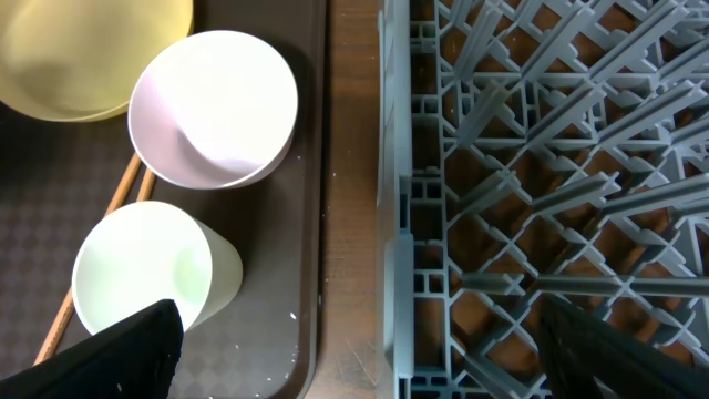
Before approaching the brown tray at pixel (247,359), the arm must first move 7.5 cm to the left and 14.0 cm down.
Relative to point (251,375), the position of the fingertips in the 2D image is higher.
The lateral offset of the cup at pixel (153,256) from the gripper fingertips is 12.6 cm to the left.
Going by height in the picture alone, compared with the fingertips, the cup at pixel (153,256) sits higher.
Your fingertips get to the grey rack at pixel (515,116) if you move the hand 12.5 cm to the right, 1.4 cm up and 20.5 cm forward.
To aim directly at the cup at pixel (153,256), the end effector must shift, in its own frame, down.
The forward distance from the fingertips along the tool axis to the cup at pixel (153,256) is 11.7 cm.
